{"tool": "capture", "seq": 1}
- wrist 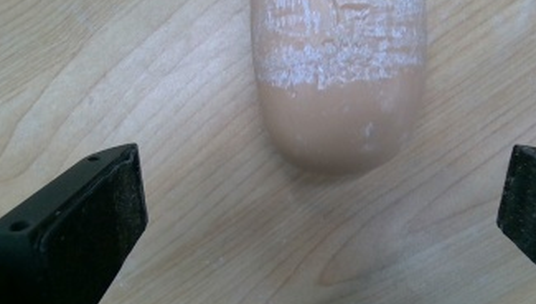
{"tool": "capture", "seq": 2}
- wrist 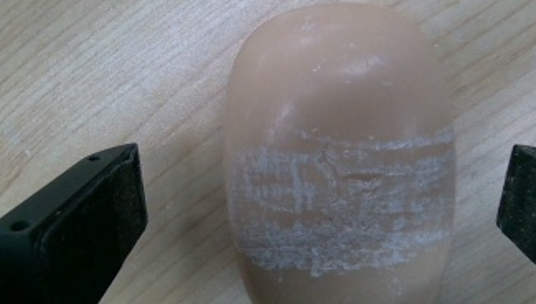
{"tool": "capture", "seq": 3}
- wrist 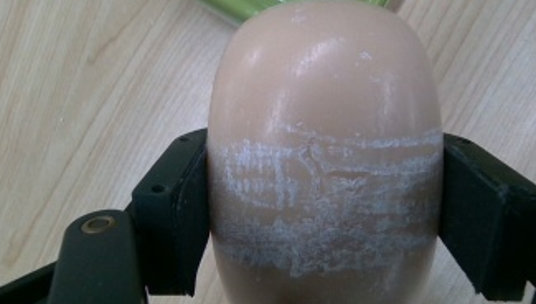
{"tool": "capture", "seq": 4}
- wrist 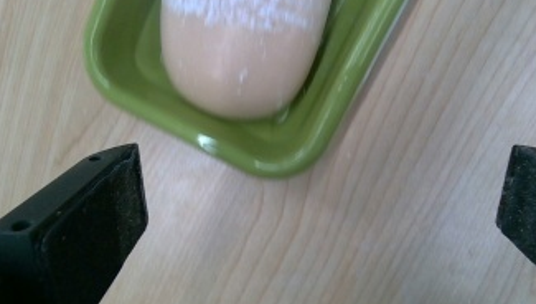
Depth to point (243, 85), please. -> roughly 11.9 cm
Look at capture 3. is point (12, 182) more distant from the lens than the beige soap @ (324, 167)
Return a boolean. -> true
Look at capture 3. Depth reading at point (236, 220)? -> roughly 7.3 cm
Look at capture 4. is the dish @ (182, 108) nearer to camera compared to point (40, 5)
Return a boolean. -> true
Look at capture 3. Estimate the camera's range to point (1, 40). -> roughly 17.5 cm
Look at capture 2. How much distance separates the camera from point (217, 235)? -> roughly 11.6 cm
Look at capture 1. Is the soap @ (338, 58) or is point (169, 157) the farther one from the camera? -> point (169, 157)
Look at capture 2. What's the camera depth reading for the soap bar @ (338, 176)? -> roughly 6.9 cm
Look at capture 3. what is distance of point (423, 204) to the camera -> roughly 7.1 cm
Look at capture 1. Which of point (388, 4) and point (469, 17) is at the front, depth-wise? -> point (388, 4)
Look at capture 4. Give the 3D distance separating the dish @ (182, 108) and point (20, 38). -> roughly 9.3 cm
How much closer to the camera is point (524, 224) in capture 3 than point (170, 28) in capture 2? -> 4.3 cm
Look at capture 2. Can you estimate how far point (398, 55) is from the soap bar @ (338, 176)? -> roughly 2.7 cm
